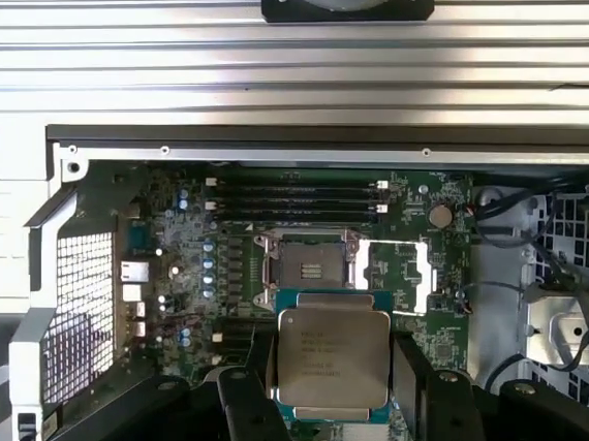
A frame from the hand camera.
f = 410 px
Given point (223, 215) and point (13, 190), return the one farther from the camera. point (223, 215)
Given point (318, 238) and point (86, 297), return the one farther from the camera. point (318, 238)
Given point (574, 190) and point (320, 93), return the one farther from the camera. point (320, 93)
